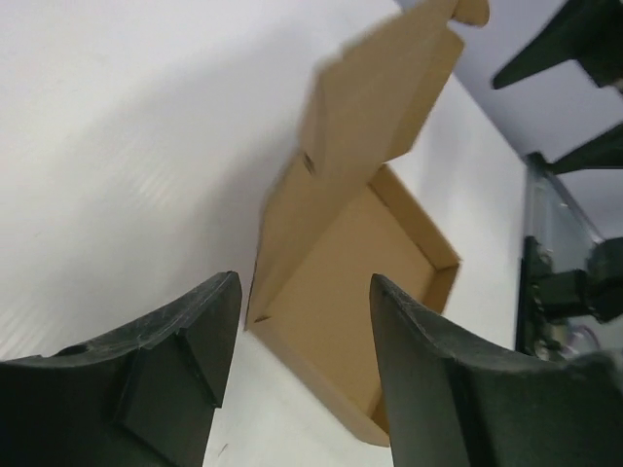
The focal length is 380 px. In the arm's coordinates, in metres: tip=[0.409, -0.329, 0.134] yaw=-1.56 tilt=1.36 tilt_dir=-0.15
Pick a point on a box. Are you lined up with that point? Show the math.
Box: at (343, 223)
Spot straight below the gripper: (195, 324)
Error right in the picture ≈ 0.120 m
Error up in the picture ≈ 0.106 m
Picture right, in the arm's axes = (cos(yaw), sin(yaw)) = (cos(-1.56), sin(-1.56)) = (0.011, -1.000)
Picture up, in the arm's axes = (-sin(yaw), cos(yaw)) = (1.000, 0.011)
Move = error right × picture right + error up × picture up = 0.120 × (0.011, -1.000) + 0.106 × (1.000, 0.011) = (0.107, -0.119) m
Goal = tip + move = (0.409, -0.329) + (0.107, -0.119) = (0.516, -0.448) m
Distance to move = √(0.107² + (-0.119)²) = 0.160 m
Lined up (within 0.02 m)? 0.160 ≥ 0.02, so no
